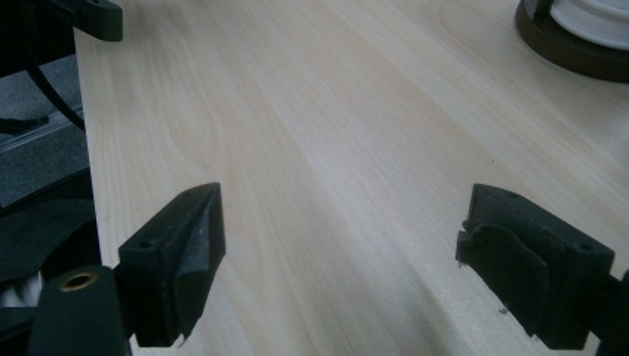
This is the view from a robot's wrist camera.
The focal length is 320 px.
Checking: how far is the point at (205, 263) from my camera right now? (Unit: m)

roughly 0.079 meters

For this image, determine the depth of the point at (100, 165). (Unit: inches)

roughly 7.2 inches

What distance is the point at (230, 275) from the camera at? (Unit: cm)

roughly 14.1 centimeters

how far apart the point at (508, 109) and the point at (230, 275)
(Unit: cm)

roughly 16.7 centimeters

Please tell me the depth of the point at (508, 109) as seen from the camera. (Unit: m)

roughly 0.174 meters

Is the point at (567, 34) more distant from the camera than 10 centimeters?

yes

